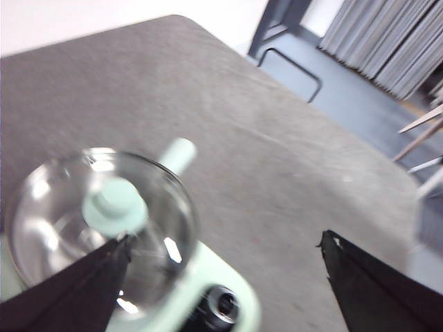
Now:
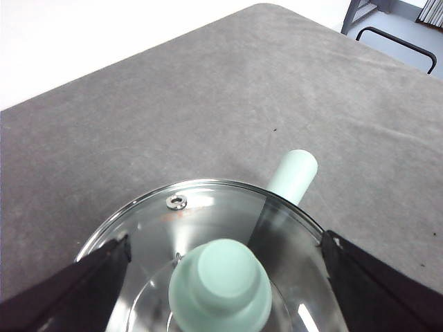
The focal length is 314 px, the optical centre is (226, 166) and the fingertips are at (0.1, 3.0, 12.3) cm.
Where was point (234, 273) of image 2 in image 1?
[123, 196]
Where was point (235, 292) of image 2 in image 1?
[122, 205]
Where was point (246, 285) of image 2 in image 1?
[129, 203]
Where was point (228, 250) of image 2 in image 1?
[121, 185]
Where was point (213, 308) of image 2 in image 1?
[108, 214]
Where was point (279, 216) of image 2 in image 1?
[160, 179]
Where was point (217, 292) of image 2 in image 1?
[112, 204]
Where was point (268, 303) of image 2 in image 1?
[141, 215]
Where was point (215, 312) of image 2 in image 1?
[109, 216]
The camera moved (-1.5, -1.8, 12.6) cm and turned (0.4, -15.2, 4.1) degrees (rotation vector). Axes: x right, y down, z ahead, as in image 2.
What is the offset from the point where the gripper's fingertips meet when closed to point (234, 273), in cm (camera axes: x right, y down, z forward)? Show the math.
In image 1: (123, 196)
Lens distortion: small
With the camera's turn undone = (123, 196) rotated by (-0.4, 15.2, -4.1) degrees = (212, 201)
Shift in y = 201 - 273 = -72 px
Pixels from centre = 201 - 166 = 35 px
Depth = (focal length × move down - pixels from centre × move ahead) / shift = (314 × (-1.8) - 35 × 12.6) / (-72) = (-565.2 - 441) / (-72) = -1006.2 / (-72) = 14.0 cm
Right of the camera = (x - centre x) × depth / focal length = (234 - 226) × 14.0 / 314 = 0.4 cm
Down from the camera = (y - centre y) × depth / focal length = (273 - 166) × 14.0 / 314 = 4.8 cm
Offset = (right, down, depth) - fingertips = (0.4, 4.8, 14.0) - (0.1, 3.0, 12.3) = (0.3, 1.8, 1.7) cm
Between the fingers? no
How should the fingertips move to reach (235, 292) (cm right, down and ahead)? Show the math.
In image 1: (122, 205)
Lens distortion: small
With the camera's turn undone = (122, 205) rotated by (-0.4, 15.2, -4.1) degrees = (212, 209)
Shift in y = 209 - 292 = -83 px
Pixels from centre = 209 - 166 = 43 px
Depth = (focal length × move down - pixels from centre × move ahead) / shift = (314 × (-1.8) - 43 × 12.6) / (-83) = (-565.2 - 541.8) / (-83) = -1107 / (-83) = 13.3 cm
Right of the camera = (x - centre x) × depth / focal length = (235 - 226) × 13.3 / 314 = 0.4 cm
Down from the camera = (y - centre y) × depth / focal length = (292 - 166) × 13.3 / 314 = 5.3 cm
Offset = (right, down, depth) - fingertips = (0.4, 5.3, 13.3) - (0.1, 3.0, 12.3) = (0.3, 2.3, 1.0) cm
Between the fingers? no
